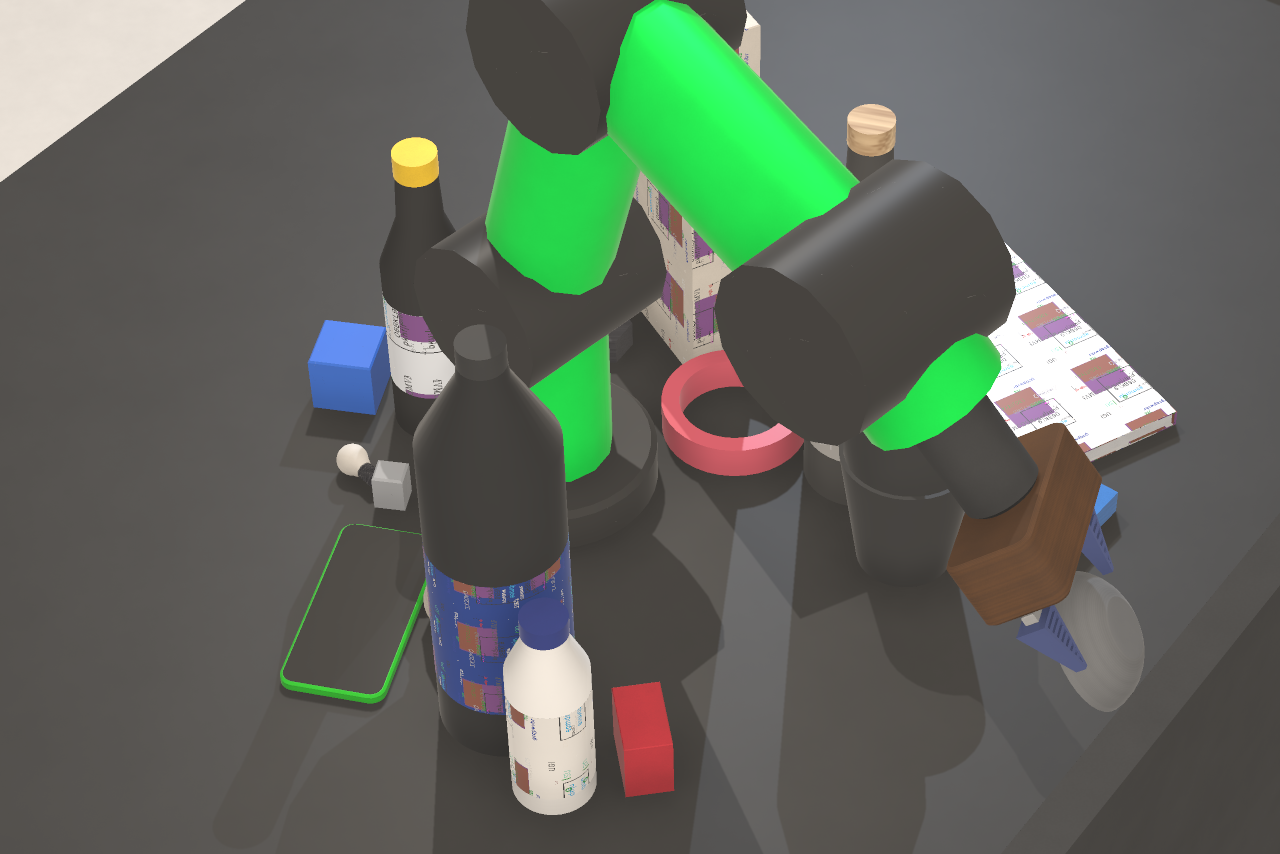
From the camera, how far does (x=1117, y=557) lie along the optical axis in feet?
6.799

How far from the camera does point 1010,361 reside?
219.1 cm

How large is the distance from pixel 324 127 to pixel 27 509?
17.36 inches

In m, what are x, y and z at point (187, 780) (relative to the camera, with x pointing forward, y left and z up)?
(1.955, 0.281, -0.220)

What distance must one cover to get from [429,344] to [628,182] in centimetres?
26.9

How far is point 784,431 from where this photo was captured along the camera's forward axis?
2.130 metres

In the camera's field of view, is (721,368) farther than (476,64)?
Yes

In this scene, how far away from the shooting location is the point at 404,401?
215.1 cm

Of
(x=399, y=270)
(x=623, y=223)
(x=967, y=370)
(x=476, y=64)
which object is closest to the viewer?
(x=967, y=370)

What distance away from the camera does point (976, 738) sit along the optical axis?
1.964m

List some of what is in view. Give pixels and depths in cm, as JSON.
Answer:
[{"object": "bottle", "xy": [549, 712], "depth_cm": 186.1}, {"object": "block", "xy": [643, 739], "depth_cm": 191.1}]

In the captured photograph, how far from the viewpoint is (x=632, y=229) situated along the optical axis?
1990 mm

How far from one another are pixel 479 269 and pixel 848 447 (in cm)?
27.4

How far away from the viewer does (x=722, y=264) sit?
2.143 m

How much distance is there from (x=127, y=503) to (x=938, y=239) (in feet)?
2.335

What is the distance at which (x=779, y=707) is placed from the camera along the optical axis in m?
1.986

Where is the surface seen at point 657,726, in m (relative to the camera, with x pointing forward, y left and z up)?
(1.918, -0.011, -0.183)

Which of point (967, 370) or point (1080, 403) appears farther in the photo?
point (1080, 403)
